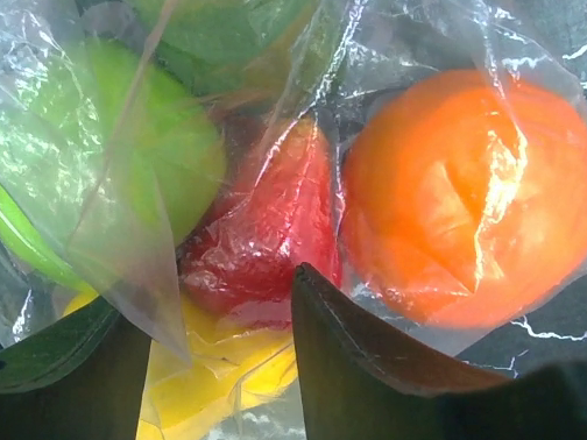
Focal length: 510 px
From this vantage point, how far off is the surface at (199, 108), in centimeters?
14.8 centimeters.

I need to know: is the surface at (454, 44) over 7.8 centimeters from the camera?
Yes

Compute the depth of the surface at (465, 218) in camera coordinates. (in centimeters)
I'd estimate 14.5 centimeters.

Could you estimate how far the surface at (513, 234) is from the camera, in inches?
That's 5.8 inches.

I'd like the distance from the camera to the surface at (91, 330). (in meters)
Approximately 0.089 meters.

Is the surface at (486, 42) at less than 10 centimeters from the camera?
No

